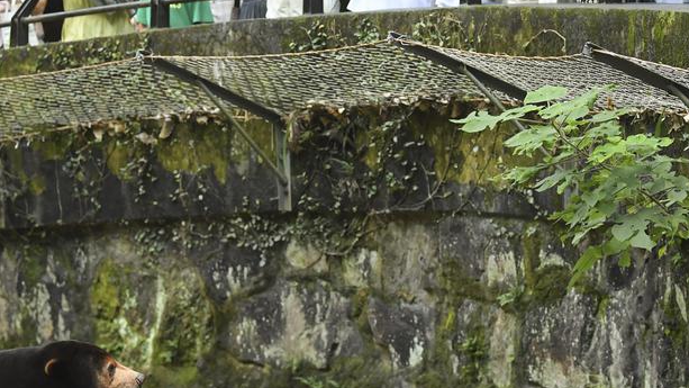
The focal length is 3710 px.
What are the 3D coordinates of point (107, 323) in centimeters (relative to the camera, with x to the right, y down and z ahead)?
(-143, 78, 2245)

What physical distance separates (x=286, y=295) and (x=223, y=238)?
675 millimetres

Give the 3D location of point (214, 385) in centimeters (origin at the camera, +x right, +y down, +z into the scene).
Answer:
(-76, 111, 2164)

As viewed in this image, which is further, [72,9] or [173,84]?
[72,9]

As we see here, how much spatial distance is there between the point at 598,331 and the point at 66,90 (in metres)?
3.53

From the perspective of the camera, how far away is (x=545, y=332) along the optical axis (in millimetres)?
18356

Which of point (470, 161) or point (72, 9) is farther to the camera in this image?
point (72, 9)

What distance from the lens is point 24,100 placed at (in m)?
20.7

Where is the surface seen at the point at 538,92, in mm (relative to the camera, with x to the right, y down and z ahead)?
(745, -388, 14227)

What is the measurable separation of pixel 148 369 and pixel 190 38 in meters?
2.09

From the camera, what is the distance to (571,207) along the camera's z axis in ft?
48.8

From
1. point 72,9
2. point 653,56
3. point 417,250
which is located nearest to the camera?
point 653,56

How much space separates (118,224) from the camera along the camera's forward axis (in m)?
22.3

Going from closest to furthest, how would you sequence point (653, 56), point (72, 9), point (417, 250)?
point (653, 56), point (417, 250), point (72, 9)

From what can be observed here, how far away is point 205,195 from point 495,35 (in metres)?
3.32

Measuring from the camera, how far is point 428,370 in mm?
19700

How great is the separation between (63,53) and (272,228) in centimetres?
224

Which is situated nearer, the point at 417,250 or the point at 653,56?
the point at 653,56

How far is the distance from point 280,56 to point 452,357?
2.41m

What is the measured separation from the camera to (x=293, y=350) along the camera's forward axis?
20.9m

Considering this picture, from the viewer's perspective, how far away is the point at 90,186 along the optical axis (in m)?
22.3

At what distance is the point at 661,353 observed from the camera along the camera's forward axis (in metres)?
17.0

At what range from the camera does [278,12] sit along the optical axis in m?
21.8
